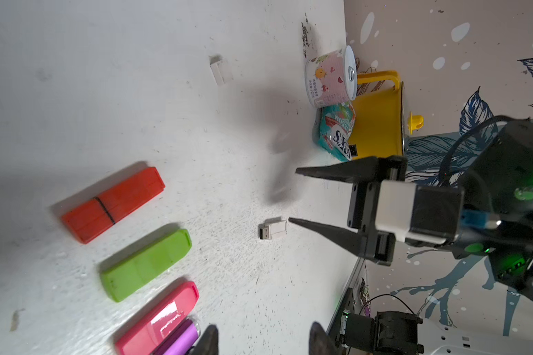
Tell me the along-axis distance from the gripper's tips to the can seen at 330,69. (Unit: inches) 13.1 in
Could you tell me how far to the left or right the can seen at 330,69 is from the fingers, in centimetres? 10.1 cm to the right
